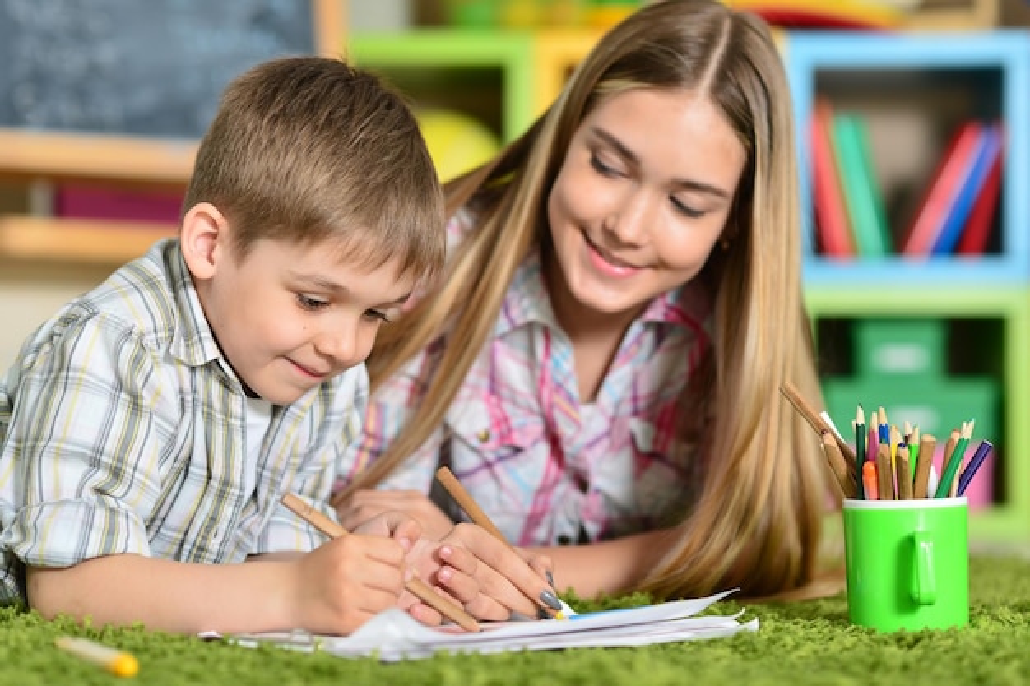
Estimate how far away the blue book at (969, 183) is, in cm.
332.7
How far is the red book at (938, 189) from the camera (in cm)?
333.2
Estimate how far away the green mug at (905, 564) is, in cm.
168.0
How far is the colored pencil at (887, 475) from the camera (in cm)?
168.6
